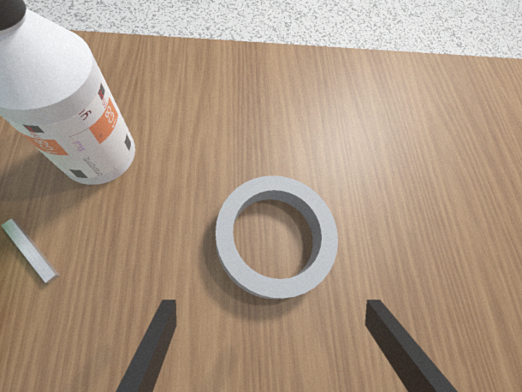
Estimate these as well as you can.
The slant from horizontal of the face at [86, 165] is 90°.
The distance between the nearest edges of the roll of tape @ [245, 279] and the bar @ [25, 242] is 12.7 centimeters.
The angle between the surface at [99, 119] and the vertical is 0°.
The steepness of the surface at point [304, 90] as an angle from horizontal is 0°.
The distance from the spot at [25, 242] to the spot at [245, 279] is 18.0 centimeters.
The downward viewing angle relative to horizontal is 67°.
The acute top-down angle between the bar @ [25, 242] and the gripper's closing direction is 44°.
